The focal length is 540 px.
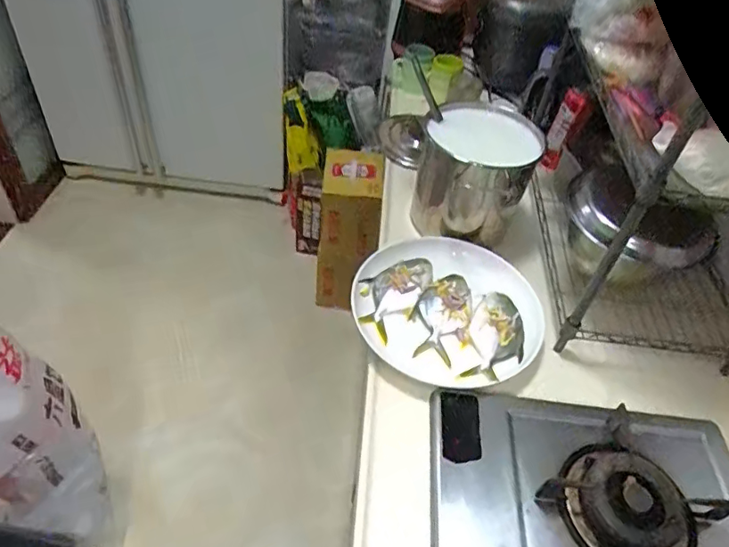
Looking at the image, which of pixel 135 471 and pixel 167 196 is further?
pixel 167 196

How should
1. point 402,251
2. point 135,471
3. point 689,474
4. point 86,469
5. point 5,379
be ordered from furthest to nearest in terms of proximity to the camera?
point 135,471, point 86,469, point 5,379, point 402,251, point 689,474

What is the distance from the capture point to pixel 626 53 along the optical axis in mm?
796

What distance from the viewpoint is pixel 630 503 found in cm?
63.9

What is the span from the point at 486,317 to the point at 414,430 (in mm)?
216

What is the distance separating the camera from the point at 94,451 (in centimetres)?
123.7

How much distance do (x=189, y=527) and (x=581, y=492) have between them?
1.02 m

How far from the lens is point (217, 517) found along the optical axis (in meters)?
1.33

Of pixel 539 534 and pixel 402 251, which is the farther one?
pixel 402 251

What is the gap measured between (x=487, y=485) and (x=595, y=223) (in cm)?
42.8

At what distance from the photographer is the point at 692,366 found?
2.740 ft

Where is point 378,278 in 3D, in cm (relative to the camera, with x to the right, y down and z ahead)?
(2.3, 0.8, 87.8)

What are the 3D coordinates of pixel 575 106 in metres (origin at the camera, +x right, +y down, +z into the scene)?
(0.393, -0.311, 1.001)

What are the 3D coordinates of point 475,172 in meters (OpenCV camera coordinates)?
(0.181, -0.165, 0.875)

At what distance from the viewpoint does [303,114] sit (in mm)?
1728

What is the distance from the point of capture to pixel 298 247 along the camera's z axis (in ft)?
6.59

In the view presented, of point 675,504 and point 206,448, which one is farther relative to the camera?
point 206,448

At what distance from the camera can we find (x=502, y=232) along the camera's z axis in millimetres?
969

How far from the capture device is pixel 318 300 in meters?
1.99

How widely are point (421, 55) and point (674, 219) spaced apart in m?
0.77

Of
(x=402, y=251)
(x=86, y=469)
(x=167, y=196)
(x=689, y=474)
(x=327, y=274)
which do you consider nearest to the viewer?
(x=689, y=474)

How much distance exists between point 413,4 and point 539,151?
1.927ft

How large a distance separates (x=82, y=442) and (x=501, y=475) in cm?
96.3
